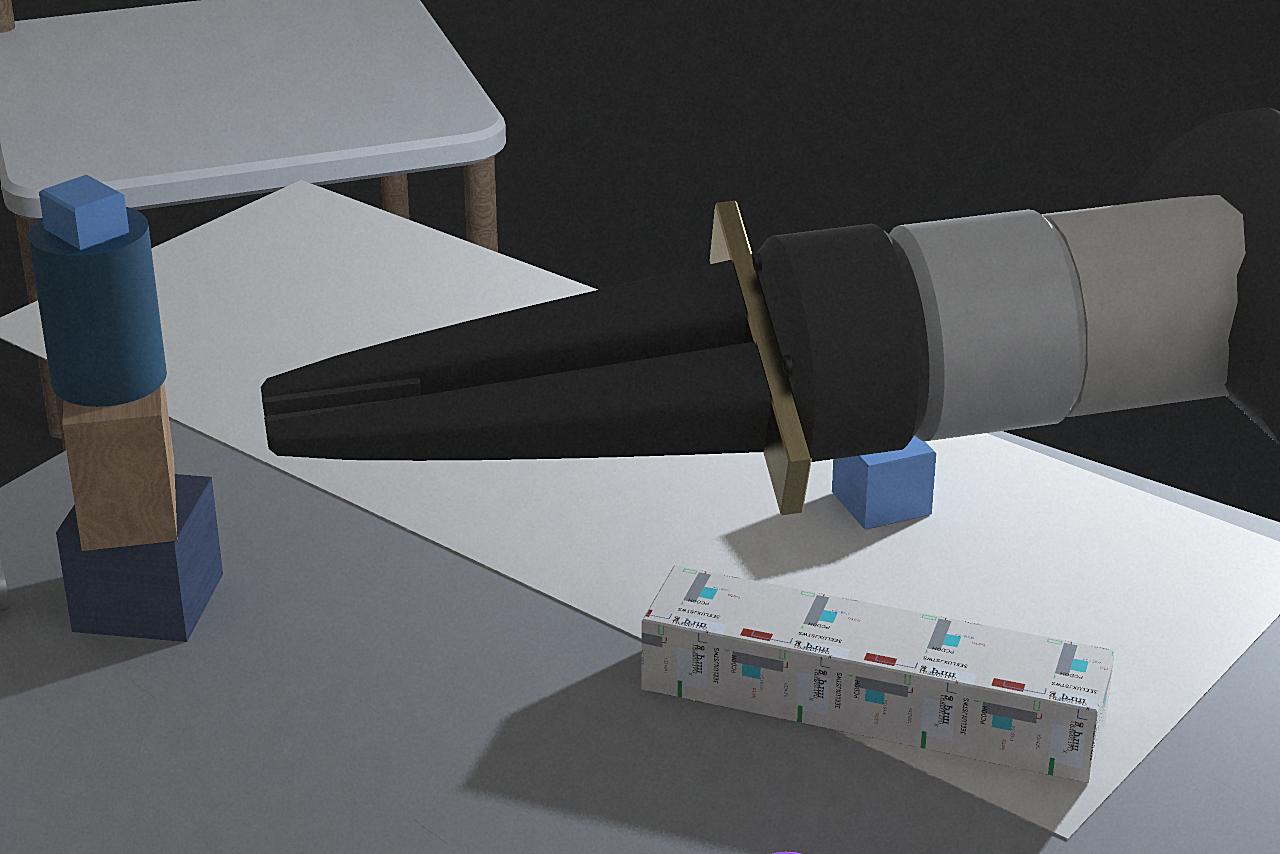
[INFO] depth difference (the box at (878, 671) farther than point (465, 379)): 359 millimeters
[INFO] depth to point (1156, 491): 1123 millimeters
[INFO] depth of point (113, 584): 1006 millimeters
[INFO] the block at (84, 212) range from camera: 923 millimeters
